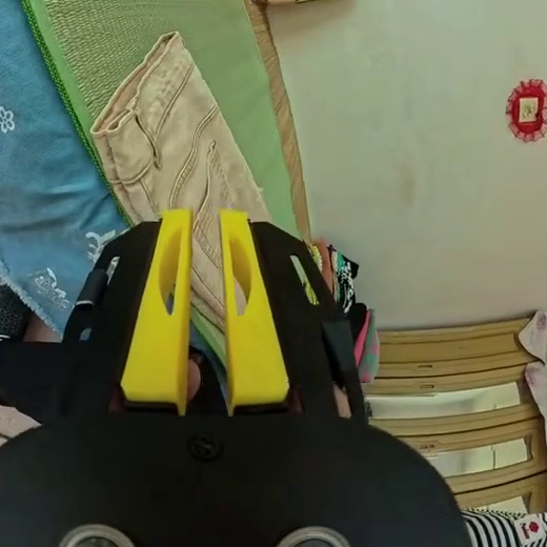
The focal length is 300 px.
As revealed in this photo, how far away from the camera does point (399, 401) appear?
1.64 metres

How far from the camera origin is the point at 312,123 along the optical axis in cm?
107.7

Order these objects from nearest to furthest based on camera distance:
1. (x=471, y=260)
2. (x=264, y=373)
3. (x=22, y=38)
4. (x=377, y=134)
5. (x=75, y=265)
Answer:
(x=264, y=373)
(x=22, y=38)
(x=75, y=265)
(x=377, y=134)
(x=471, y=260)

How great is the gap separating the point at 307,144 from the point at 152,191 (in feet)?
3.52

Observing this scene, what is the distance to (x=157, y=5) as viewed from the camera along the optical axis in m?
0.24

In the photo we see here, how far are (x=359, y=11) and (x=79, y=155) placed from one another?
1048 mm

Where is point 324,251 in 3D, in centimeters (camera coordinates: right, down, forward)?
(23.9, -9.6, 138.0)

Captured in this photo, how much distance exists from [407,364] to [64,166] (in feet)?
6.46

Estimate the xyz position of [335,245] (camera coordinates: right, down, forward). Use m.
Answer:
(0.319, -0.137, 1.522)

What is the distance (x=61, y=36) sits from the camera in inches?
5.02

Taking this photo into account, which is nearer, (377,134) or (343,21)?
(343,21)

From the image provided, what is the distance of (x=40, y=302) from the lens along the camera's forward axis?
1.238ft

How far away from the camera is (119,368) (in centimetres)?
6.4

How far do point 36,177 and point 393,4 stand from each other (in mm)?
1131

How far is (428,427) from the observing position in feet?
4.87

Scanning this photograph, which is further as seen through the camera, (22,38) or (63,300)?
(63,300)

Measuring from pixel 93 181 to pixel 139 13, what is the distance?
20.6 centimetres

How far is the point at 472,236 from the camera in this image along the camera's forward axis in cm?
132.2

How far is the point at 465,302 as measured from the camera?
166.6 cm

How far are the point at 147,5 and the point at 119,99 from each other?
161mm

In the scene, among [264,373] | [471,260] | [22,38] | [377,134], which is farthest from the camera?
[471,260]

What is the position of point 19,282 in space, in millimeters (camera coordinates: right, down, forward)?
(-383, 29, 342)

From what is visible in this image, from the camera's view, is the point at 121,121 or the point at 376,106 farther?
the point at 376,106
